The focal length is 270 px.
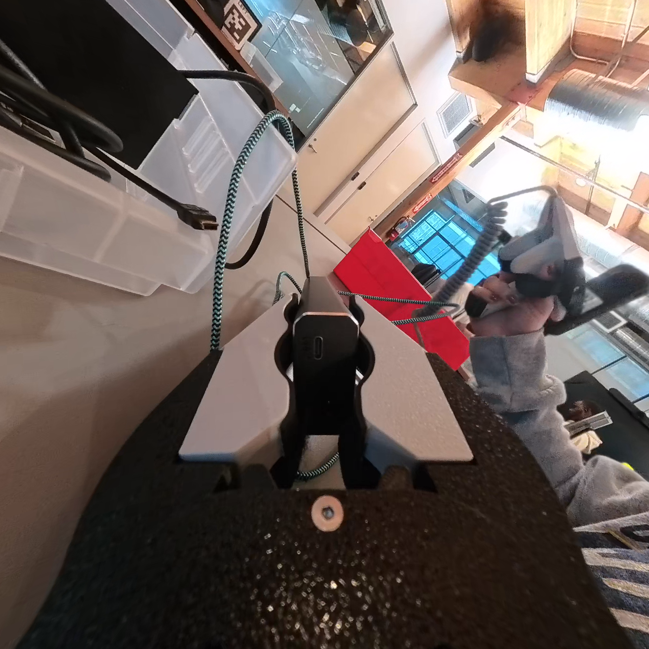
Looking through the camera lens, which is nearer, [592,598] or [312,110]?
[592,598]

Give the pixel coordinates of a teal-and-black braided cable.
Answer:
(224, 253)

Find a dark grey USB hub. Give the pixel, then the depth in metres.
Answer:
(325,337), 0.095 metres

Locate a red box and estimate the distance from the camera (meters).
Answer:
(397, 281), 0.478 meters

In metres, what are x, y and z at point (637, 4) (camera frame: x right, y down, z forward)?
(2.537, -2.592, 2.206)

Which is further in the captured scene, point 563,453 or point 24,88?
point 563,453

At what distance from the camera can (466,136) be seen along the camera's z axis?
4587 mm

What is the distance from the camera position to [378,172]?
15.110 feet

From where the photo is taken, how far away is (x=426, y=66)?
3667mm

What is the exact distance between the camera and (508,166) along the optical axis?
4378 millimetres

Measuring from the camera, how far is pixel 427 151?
15.308ft

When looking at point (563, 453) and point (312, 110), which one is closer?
point (563, 453)

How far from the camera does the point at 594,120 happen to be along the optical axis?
7.155 feet

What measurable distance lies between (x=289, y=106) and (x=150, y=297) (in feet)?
14.13

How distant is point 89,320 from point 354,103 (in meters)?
4.69

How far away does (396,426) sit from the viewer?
0.07 meters

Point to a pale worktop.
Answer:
(70, 351)

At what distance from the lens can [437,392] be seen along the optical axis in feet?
0.26

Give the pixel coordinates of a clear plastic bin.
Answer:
(105, 228)

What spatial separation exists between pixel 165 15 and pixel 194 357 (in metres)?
0.32

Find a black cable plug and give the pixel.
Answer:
(198, 217)

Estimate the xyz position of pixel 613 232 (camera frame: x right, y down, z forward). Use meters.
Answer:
(3.868, -1.228, 3.642)

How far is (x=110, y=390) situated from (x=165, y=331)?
0.04 metres
